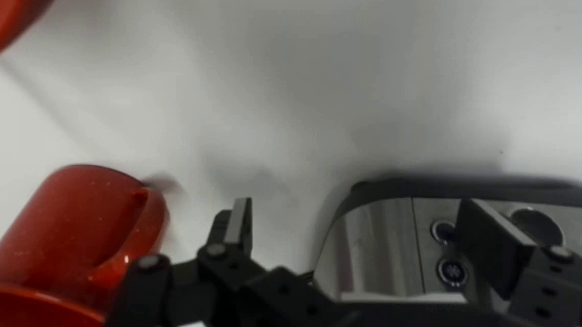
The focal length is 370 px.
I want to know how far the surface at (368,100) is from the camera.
6.2 in
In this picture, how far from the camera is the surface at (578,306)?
3.4 in
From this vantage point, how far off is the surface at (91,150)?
7.8 in
